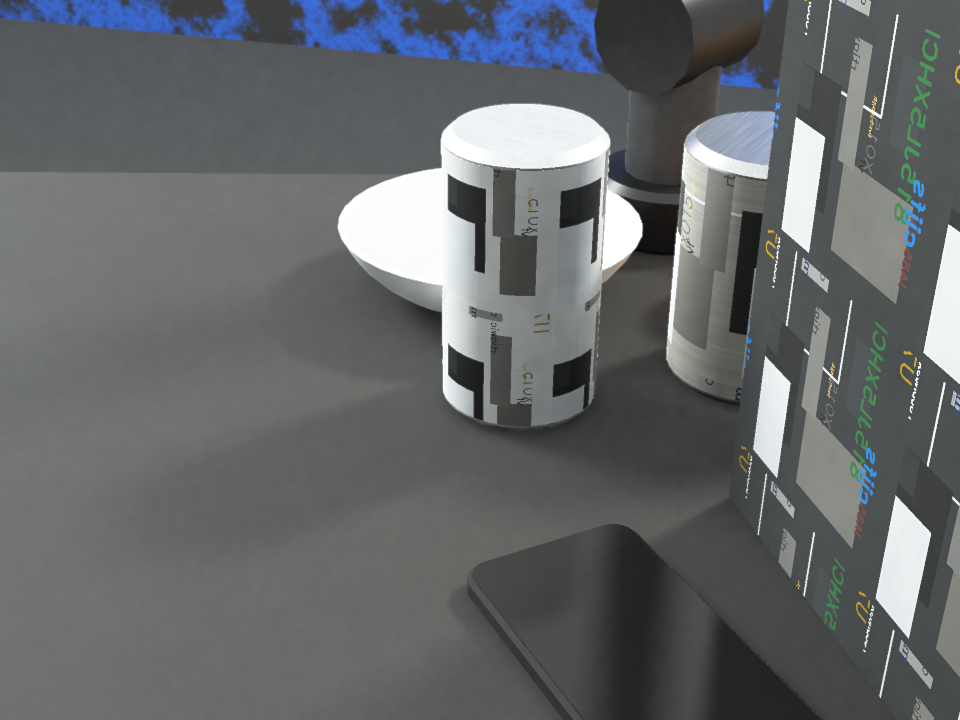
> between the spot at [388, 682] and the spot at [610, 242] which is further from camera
the spot at [610, 242]
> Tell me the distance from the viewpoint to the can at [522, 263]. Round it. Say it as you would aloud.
fifty-two centimetres
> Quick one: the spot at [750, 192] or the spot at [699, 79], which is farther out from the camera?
the spot at [699, 79]
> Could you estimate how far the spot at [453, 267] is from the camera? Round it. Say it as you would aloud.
fifty-four centimetres
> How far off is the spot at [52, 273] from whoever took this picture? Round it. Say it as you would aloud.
sixty-nine centimetres
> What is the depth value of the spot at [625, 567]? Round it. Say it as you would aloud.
forty-seven centimetres
